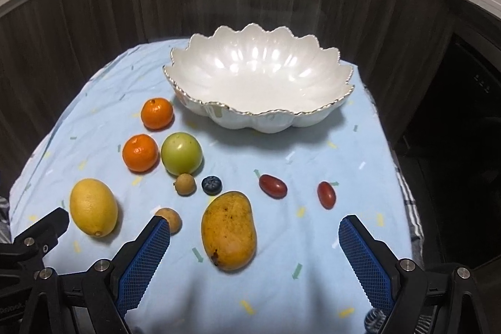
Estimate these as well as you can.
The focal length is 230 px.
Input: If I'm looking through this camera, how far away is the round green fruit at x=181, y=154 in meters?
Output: Roughly 0.234 metres.
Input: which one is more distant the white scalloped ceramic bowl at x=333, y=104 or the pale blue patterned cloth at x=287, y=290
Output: The white scalloped ceramic bowl.
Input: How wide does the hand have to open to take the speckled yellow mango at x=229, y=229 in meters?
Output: Roughly 0.048 metres.
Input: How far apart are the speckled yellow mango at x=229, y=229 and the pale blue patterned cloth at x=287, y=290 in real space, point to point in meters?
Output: Roughly 0.078 metres.
